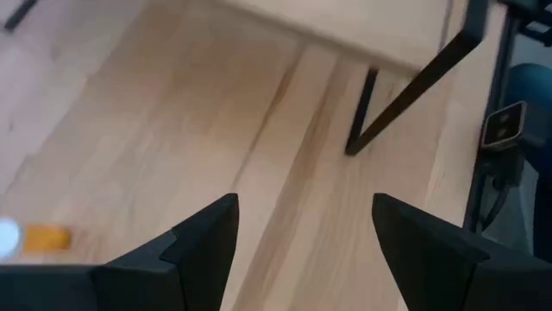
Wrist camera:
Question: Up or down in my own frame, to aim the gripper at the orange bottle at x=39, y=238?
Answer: down

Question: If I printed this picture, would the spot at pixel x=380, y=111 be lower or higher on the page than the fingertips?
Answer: higher

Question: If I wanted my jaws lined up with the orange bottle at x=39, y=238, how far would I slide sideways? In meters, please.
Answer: left 0.19 m

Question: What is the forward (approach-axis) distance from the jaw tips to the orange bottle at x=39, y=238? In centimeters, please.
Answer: 8 cm

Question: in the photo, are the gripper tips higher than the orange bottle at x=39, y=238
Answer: yes

